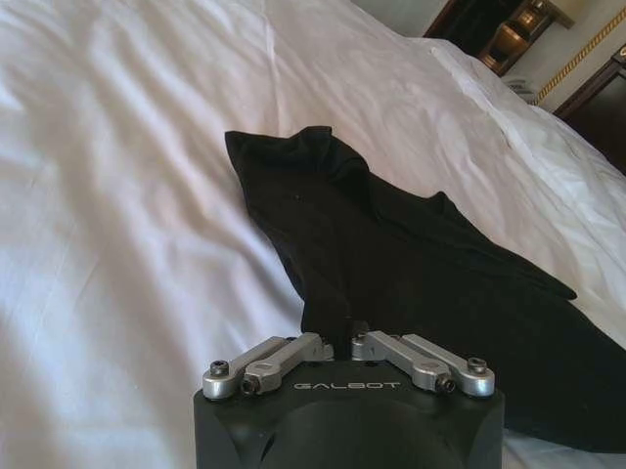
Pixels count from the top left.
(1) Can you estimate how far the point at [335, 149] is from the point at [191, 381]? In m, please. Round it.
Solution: 0.26
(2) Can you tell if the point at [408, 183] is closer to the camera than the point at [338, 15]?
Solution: yes
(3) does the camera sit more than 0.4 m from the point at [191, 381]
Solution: no
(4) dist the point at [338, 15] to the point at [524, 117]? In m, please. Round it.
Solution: 0.67
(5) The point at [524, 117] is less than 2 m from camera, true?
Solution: yes
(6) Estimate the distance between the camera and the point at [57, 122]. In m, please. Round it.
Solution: 0.28
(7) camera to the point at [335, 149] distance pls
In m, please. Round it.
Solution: 0.39
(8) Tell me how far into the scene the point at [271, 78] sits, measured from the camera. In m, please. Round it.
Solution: 0.51
